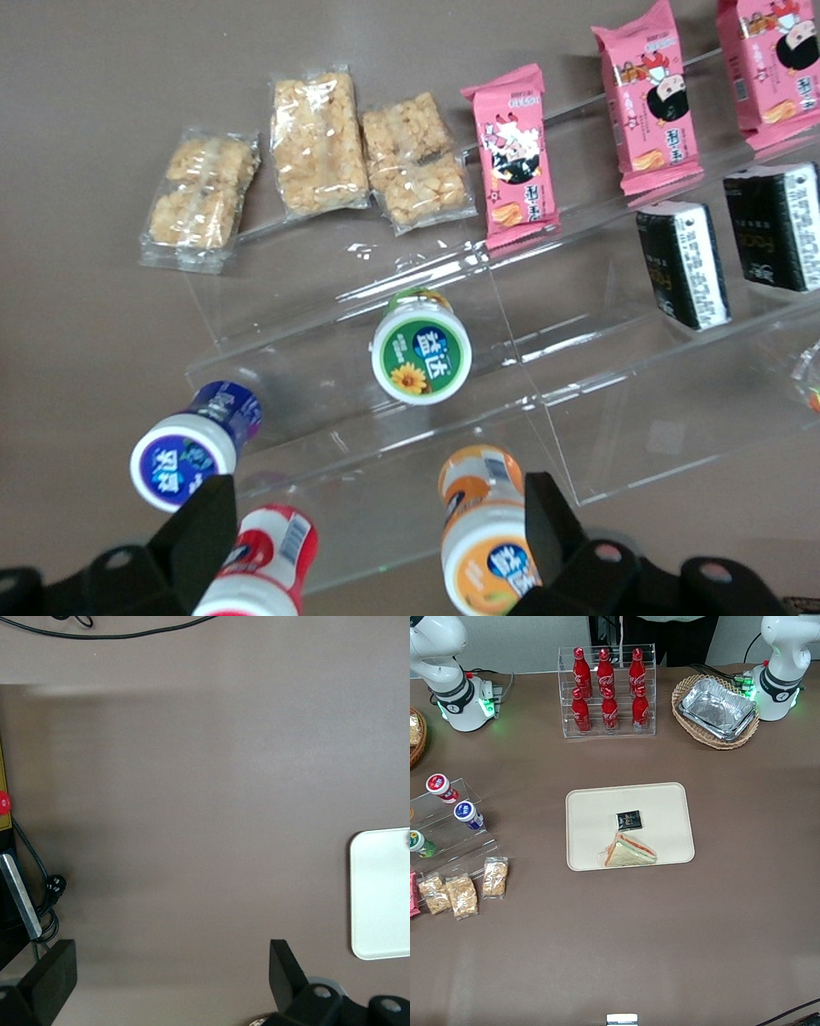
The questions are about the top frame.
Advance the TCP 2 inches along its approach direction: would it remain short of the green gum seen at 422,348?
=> yep
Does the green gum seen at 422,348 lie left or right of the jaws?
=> Right.
